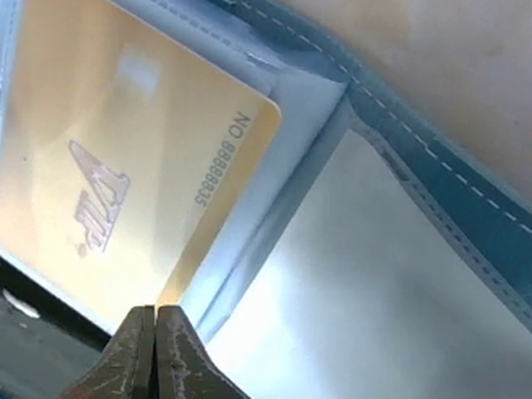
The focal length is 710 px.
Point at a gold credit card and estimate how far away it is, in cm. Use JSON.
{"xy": [139, 132], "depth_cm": 13.7}
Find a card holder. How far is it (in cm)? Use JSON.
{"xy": [417, 321], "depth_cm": 12.3}
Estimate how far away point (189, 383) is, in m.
0.099
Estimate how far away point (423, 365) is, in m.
0.125
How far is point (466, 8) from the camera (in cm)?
10.8
